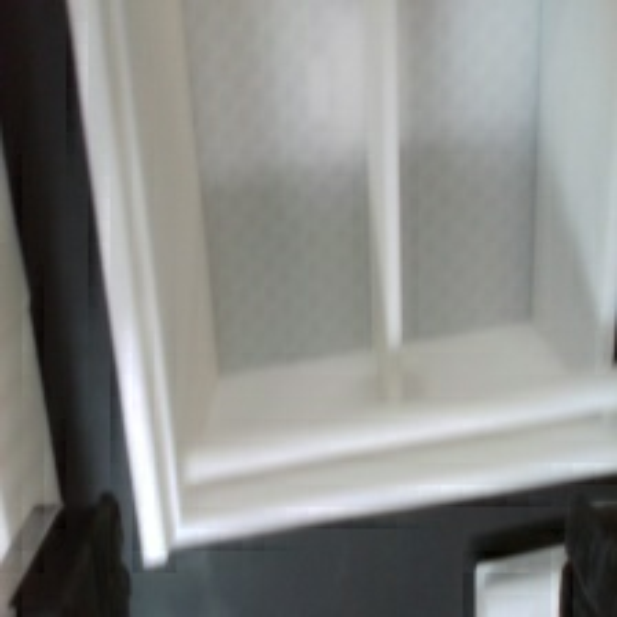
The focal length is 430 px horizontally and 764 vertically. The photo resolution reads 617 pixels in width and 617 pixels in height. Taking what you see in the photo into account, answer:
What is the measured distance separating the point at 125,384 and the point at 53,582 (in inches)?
1.77

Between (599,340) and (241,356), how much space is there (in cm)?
12.1

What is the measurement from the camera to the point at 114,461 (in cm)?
17.9

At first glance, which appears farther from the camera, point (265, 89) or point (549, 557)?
point (549, 557)

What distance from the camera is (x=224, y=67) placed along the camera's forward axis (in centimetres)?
15.2

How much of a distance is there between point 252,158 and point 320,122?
2.6 centimetres

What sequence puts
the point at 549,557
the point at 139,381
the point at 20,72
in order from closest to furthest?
1. the point at 139,381
2. the point at 20,72
3. the point at 549,557

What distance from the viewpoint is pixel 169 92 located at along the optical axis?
131mm

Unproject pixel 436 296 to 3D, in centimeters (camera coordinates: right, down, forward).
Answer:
(4.8, -0.2, 16.8)

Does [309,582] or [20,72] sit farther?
[309,582]

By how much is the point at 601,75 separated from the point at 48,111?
179mm

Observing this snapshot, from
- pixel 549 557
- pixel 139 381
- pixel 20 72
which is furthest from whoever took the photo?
pixel 549 557

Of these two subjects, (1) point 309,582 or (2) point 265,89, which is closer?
(2) point 265,89

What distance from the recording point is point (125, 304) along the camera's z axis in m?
0.11

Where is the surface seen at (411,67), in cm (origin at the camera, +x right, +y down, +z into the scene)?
(3.5, -4.7, 15.3)

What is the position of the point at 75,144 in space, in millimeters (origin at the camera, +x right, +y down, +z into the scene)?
(-85, -32, 157)

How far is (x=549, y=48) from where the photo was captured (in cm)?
14.9

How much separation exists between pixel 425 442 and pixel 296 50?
0.282ft

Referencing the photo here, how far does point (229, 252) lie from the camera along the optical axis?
0.16 meters

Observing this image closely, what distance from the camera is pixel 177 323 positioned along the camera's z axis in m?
0.12

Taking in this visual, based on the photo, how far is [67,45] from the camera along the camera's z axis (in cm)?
15.1

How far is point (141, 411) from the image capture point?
110 mm

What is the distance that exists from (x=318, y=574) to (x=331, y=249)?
0.08m
